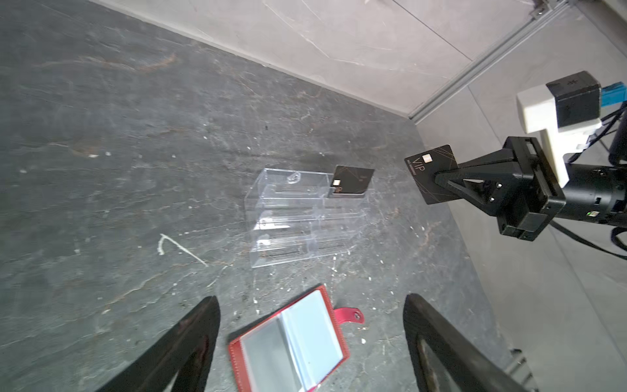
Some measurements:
Query: What gripper opening do I need for the thin dark card seen at (351, 178) in inches? Number only.
Result: 1.7
Query: Please tell me the depth of the red card holder seen at (345, 315) as seen from the camera. I need it in inches. Number only.
Result: 14.2
